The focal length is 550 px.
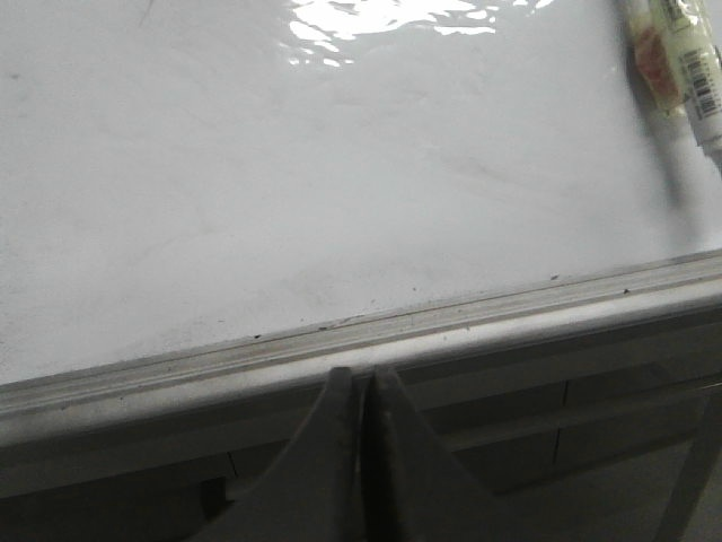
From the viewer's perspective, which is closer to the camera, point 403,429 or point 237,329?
point 403,429

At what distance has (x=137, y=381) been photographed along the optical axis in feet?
0.60

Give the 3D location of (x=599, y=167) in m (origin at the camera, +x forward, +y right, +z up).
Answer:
(0.229, 0.097, 0.033)

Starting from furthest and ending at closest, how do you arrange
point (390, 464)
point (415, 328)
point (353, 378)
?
point (415, 328) > point (353, 378) > point (390, 464)

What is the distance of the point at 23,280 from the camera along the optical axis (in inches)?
8.18

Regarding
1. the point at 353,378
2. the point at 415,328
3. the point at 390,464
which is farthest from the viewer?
the point at 415,328

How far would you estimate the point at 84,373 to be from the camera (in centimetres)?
19.0

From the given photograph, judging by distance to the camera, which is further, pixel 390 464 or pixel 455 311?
pixel 455 311

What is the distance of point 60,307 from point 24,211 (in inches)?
1.59

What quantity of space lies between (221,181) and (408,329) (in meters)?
0.09

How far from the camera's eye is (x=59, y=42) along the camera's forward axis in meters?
0.22

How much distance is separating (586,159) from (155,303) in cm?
17.9

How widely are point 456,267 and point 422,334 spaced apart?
36mm

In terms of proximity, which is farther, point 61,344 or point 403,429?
point 61,344

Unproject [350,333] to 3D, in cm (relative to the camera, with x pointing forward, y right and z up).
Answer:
(19.6, -0.4, -3.0)

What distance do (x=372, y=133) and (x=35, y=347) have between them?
0.485 ft

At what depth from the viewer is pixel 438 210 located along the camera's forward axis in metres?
0.22

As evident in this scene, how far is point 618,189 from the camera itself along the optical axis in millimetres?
227

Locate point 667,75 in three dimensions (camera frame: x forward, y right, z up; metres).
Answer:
(0.225, 0.122, 0.069)

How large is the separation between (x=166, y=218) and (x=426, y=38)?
0.424 ft

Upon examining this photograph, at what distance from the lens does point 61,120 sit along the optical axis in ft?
0.72

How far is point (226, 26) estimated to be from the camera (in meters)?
0.23

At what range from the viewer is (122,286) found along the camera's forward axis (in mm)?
210
